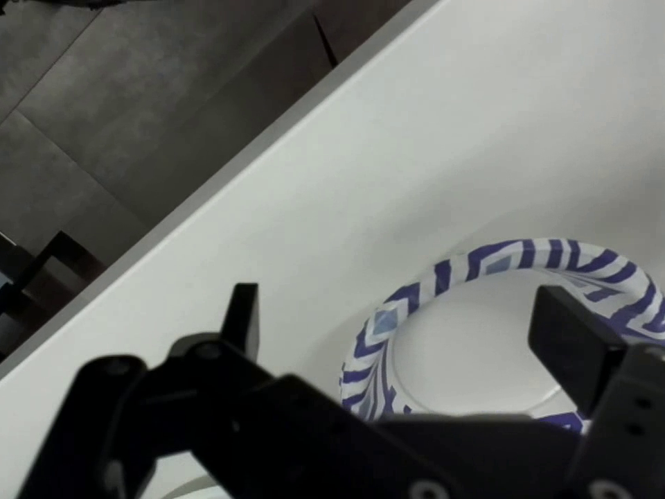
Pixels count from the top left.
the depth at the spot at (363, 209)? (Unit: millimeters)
227 millimeters

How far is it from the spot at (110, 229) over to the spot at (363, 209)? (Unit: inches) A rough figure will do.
42 inches

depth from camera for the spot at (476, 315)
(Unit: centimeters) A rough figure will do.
26 centimeters

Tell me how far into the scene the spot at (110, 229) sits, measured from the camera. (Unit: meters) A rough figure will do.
1.16 meters

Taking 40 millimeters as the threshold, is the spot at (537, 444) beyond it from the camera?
Yes

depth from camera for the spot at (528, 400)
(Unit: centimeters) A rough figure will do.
29 centimeters

